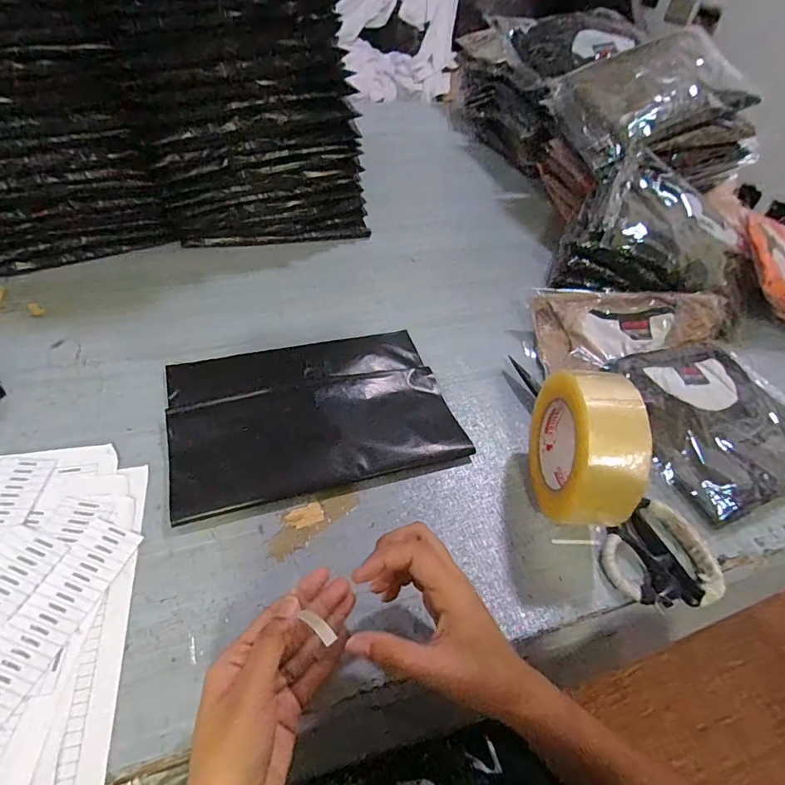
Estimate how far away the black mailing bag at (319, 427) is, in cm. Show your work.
Edge pixels: (169, 515), (474, 446)
True size ~ 31.9 cm
Size in the image = sqrt((474 - 169)**2 + (515 - 446)**2) = 313 px
Focal length ~ 490 px
Distance = focal length * true size / size in the image = 490 * 31.9 / 313 = 49.9 cm
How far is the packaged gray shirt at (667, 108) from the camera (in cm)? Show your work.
Edge pixels: (564, 138), (738, 69)
True size ~ 28.9 cm
Size in the image = sqrt((738 - 564)**2 + (138 - 69)**2) = 187 px
Distance = focal length * true size / size in the image = 490 * 28.9 / 187 = 75.7 cm
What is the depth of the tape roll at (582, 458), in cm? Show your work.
Edge pixels: (589, 372), (589, 525)
True size ~ 12.8 cm
Size in the image = 525 - 372 = 153 px
Distance = focal length * true size / size in the image = 490 * 12.8 / 153 = 41.0 cm
